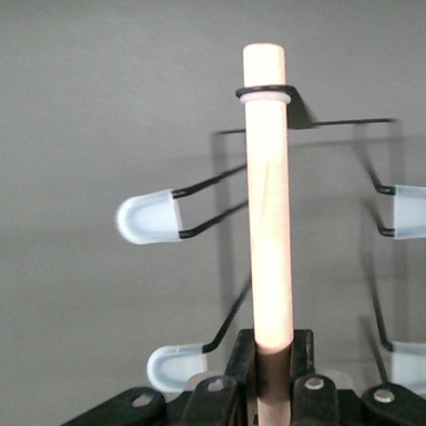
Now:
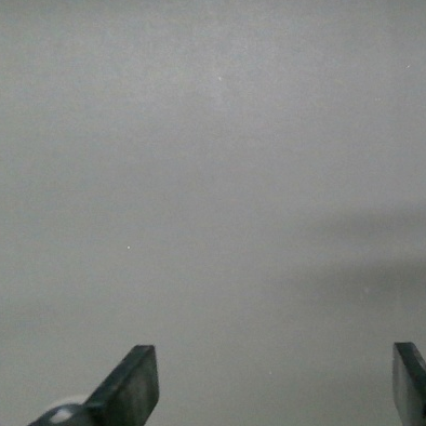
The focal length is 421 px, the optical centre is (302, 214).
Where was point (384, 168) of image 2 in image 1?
hidden
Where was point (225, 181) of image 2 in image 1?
out of view
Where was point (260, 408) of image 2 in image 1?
out of view
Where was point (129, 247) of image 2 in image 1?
out of view
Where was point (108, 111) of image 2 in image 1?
out of view
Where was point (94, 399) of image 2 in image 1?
on the gripper
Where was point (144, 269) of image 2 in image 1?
out of view
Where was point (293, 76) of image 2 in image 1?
[36, 127]
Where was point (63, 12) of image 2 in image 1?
out of view
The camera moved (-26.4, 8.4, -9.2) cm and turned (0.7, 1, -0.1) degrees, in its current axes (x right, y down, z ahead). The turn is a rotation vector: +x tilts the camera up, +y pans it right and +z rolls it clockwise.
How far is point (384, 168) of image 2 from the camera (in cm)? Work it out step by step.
Match in image 1: hidden, so can't triangulate
Depth by eye ≈ 52.9 cm
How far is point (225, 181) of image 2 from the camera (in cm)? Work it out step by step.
Match in image 1: out of view, so can't triangulate
Depth by eye ≈ 53.3 cm
